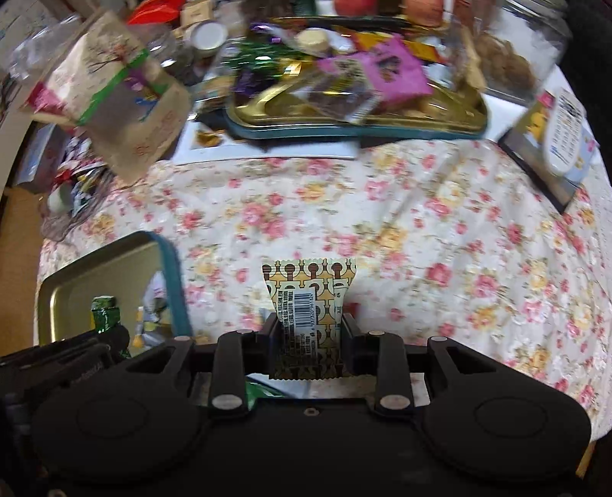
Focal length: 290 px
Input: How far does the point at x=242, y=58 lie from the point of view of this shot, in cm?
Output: Looks like 27.1 centimetres.
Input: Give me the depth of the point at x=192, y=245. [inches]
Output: Looks like 12.2 inches.
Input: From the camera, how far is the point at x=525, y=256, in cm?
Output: Looks like 24.1 centimetres.
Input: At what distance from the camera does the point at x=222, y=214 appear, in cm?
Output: 31.3 centimetres or so.
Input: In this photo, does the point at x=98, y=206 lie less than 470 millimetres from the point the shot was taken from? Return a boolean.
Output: true
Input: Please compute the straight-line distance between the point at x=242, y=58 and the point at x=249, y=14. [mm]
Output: The distance is about 151 millimetres.
